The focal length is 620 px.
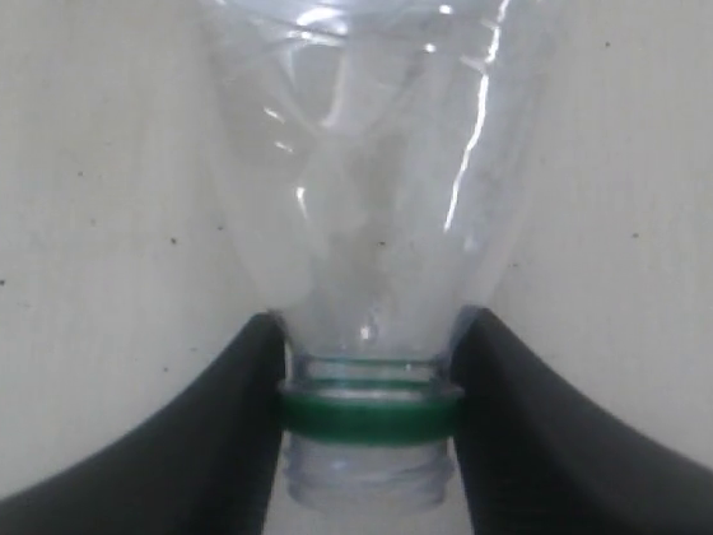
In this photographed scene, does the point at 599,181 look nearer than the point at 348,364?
No

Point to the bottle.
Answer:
(369, 158)

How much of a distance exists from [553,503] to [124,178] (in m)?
0.12

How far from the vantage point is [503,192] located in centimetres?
14.5

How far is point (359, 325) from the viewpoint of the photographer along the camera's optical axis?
125 mm

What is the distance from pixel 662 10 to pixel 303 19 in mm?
86

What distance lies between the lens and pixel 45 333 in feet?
0.48

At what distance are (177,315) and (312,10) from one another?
0.259 feet

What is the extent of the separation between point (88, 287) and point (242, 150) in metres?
0.05

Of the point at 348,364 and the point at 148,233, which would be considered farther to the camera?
the point at 148,233

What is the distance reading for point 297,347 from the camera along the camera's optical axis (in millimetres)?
122

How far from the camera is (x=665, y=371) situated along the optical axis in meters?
0.14

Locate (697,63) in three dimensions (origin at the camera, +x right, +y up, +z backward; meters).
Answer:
(0.080, 0.048, -0.145)

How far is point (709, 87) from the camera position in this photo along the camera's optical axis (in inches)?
5.70

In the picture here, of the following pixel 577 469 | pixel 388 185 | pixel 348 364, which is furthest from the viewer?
pixel 388 185

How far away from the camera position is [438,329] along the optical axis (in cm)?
13.3

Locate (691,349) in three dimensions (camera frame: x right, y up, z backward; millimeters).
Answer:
(74, -18, -138)

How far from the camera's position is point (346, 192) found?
14.3cm
